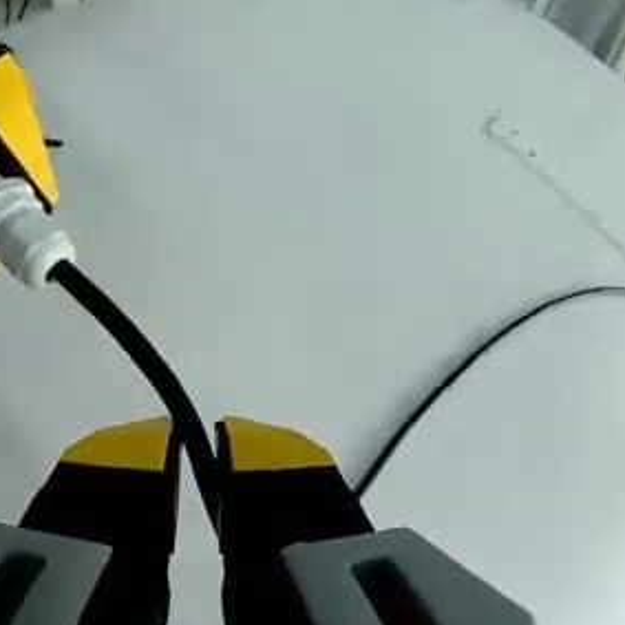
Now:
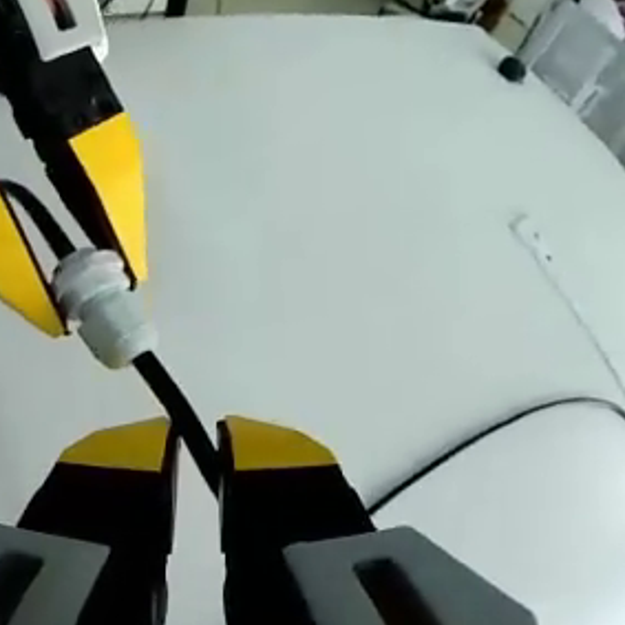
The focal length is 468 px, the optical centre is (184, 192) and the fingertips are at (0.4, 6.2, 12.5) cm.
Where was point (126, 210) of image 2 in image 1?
[24, 137]
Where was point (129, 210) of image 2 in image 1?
[26, 136]
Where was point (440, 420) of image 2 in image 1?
[447, 330]
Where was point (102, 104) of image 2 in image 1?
out of view
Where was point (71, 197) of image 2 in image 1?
out of view
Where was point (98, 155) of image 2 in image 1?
out of view
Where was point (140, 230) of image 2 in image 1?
[41, 152]
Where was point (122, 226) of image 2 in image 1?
[23, 152]
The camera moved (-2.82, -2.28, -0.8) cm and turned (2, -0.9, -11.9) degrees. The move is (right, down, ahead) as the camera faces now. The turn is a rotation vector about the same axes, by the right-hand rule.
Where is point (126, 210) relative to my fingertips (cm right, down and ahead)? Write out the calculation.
In image 1: (24, 137)
Lens distortion: too large to triangulate
Depth ≈ 13.4 cm
Right of the camera = (x − centre x) × depth / focal length = (126 − 184) × 13.4 / 468 = -1.7 cm
Down from the camera = (y − centre y) × depth / focal length = (210 − 192) × 13.4 / 468 = 0.5 cm
From the fingertips = (right, down, depth) − fingertips = (-1.7, 0.5, 13.4) − (0.4, 6.2, 12.5) = (-2.1, -5.7, 0.9) cm
Between the fingers? no
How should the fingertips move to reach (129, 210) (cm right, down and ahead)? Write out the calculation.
In image 1: (26, 136)
Lens distortion: small
Without the rotation = (26, 136) rotated by (-2, 0.9, 11.9) degrees = (48, 122)
Parallax in y = 122 − 210 = -88 px
Pixels from centre = 122 − 192 = -70 px
Depth = (focal length × move down − pixels from centre × move ahead) / parallax = (468 × (-2.28) − (-70) × (-0.8)) / (-88) = (-1067.04 − 56) / (-88) = -1123.04 / (-88) = 12.8 cm
Right of the camera = (x − centre x) × depth / focal length = (129 − 184) × 12.8 / 468 = -1.5 cm
Down from the camera = (y − centre y) × depth / focal length = (210 − 192) × 12.8 / 468 = 0.5 cm
From the fingertips = (right, down, depth) − fingertips = (-1.5, 0.5, 12.8) − (0.4, 6.2, 12.5) = (-1.9, -5.7, 0.3) cm
Between the fingers? no
